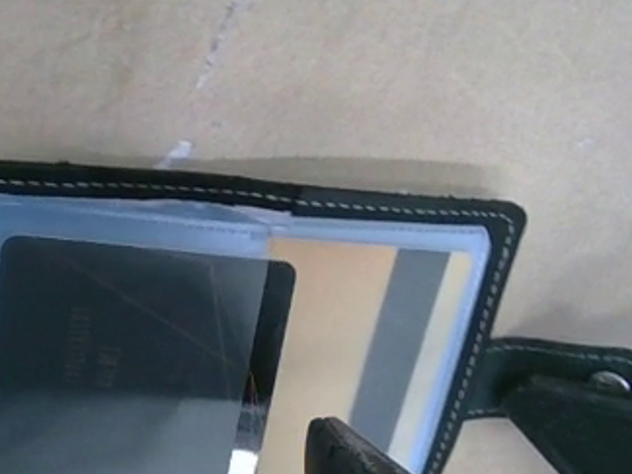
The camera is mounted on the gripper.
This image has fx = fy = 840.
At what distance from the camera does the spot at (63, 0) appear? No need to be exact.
137 mm
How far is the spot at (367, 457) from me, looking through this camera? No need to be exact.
120 mm
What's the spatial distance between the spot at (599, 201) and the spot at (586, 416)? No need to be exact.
55 mm
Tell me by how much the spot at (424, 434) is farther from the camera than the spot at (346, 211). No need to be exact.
27 mm
